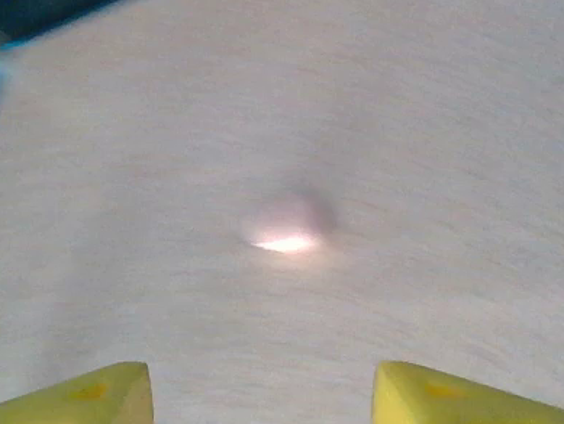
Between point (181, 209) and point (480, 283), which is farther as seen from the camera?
point (181, 209)

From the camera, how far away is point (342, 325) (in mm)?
413

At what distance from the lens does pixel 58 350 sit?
0.558 meters

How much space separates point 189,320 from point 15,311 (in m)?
0.254

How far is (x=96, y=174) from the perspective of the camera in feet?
2.074

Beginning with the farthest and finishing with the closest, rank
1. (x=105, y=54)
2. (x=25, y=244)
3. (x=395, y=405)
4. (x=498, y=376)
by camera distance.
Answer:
(x=105, y=54)
(x=25, y=244)
(x=498, y=376)
(x=395, y=405)

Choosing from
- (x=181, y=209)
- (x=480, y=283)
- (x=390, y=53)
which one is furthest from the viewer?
(x=181, y=209)

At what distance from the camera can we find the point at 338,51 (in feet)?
1.673

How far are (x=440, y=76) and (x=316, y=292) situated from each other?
0.193 metres

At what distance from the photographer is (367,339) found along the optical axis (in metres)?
0.400

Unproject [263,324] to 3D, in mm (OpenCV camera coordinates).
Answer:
(-15, 87, 447)

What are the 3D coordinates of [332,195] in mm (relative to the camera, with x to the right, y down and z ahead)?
(40, -14, 458)

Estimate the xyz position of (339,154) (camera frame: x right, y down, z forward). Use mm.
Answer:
(47, -47, 468)

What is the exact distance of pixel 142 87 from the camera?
64.6 centimetres

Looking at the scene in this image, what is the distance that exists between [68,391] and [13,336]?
59.4 cm

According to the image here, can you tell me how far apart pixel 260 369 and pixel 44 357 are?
0.258 meters

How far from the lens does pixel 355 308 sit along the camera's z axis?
16.23 inches

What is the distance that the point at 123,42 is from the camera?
0.703m

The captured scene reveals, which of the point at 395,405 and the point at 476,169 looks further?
the point at 476,169

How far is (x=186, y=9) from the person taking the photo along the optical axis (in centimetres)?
65.9

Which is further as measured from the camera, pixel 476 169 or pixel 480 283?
pixel 476 169

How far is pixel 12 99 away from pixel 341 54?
54.4cm

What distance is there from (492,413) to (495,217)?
1.089 ft
